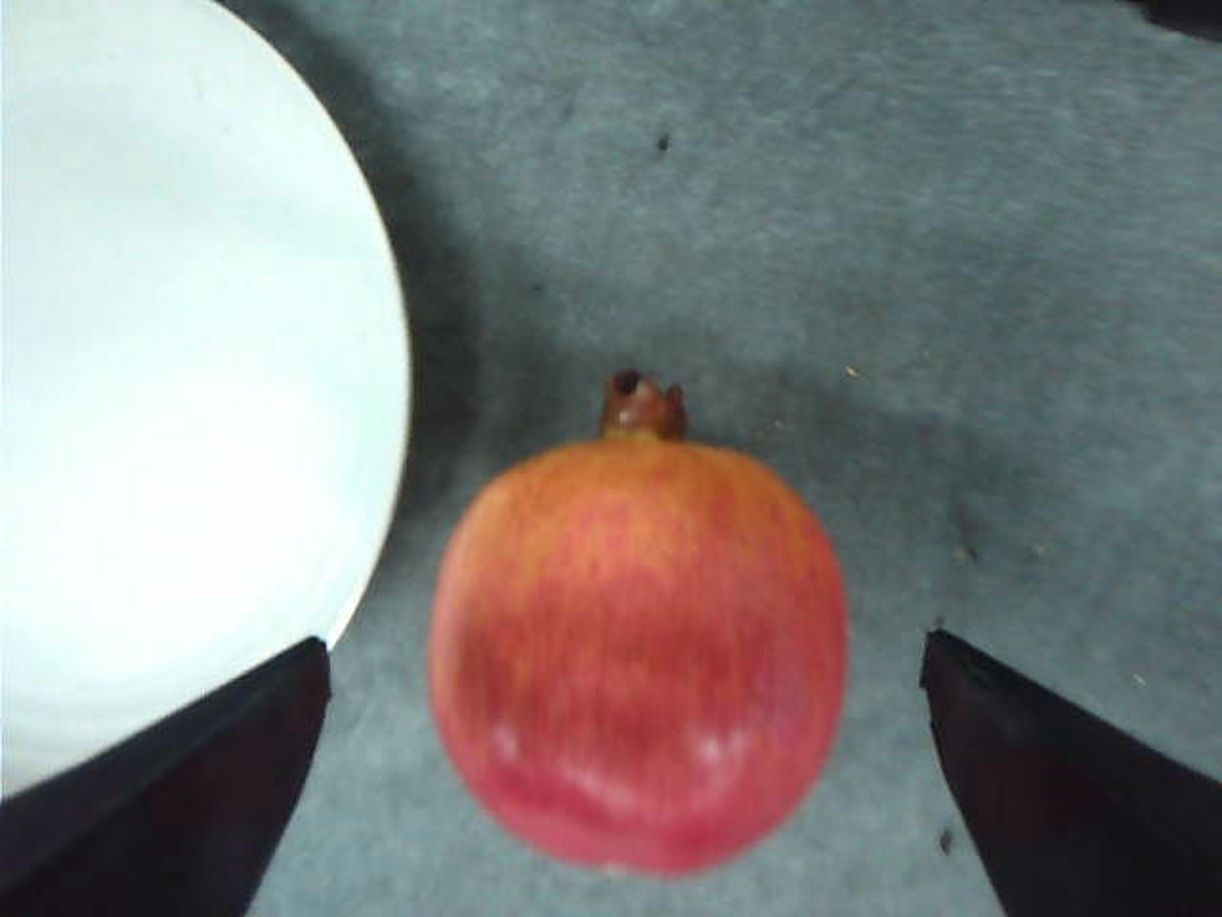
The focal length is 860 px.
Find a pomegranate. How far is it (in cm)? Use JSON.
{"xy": [638, 635], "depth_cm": 12.7}
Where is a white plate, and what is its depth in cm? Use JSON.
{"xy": [205, 333], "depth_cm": 21.4}
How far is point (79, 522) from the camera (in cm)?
21.9
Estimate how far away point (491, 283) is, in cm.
20.4
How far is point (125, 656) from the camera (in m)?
0.214
